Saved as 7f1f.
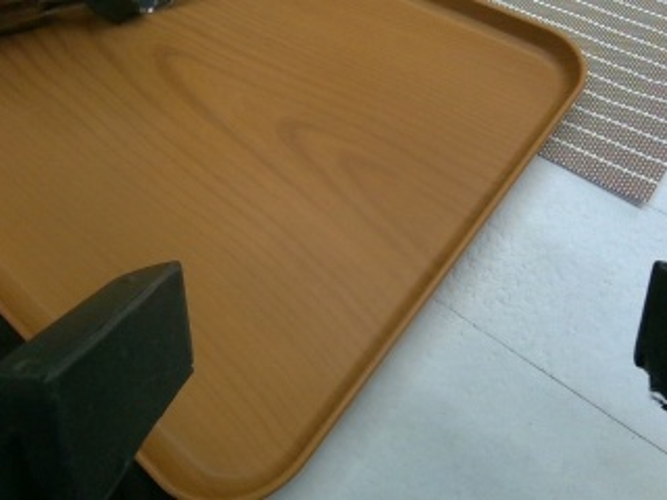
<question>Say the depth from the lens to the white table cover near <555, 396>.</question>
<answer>158 mm</answer>
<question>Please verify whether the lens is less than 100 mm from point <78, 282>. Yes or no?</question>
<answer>No</answer>
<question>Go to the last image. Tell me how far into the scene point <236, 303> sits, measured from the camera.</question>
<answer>189 mm</answer>
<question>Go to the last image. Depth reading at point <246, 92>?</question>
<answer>244 mm</answer>
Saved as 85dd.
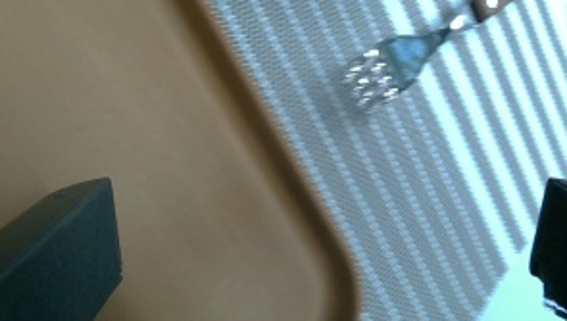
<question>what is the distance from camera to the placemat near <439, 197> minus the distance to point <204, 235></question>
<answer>62 mm</answer>
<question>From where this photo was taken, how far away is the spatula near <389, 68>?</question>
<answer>184 mm</answer>
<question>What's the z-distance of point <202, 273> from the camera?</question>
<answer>133 mm</answer>
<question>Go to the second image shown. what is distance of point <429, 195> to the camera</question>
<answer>193 mm</answer>
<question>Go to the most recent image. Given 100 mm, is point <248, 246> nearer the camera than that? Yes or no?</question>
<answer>No</answer>
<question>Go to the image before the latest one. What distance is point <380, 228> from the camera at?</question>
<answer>196 mm</answer>
